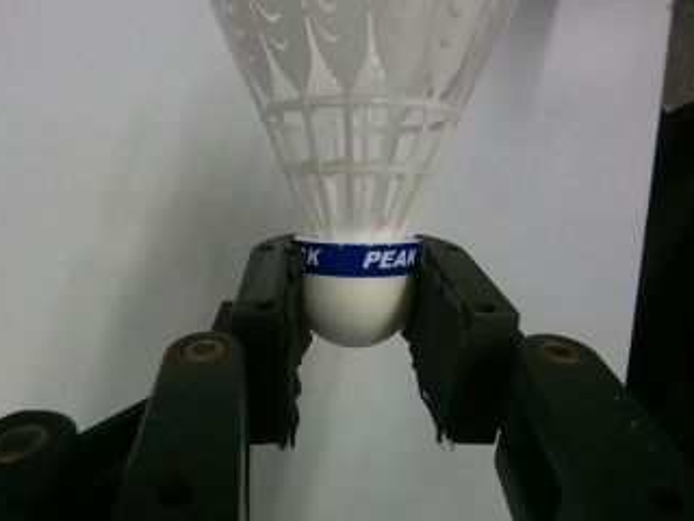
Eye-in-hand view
Looking at the spot at column 482, row 400 and the spot at column 18, row 326, what sits nearer the lens is the spot at column 482, row 400.
In this image, the depth of the shuttlecock at column 356, row 163 is roughly 0.07 m.
Measured from the camera, the spot at column 634, row 394 is 0.21 m away.
The camera is separated from the spot at column 430, row 40 by 0.07 m.
In camera coordinates, the spot at column 29, row 320 has a depth of 0.17 m.
In camera coordinates, the spot at column 608, row 85 has a depth of 0.22 m.
From where the picture was taken, the spot at column 328, row 137 is about 0.07 m away.
The real-world distance between the spot at column 482, row 400 and the shuttlecock at column 356, row 163 is approximately 0.04 m.
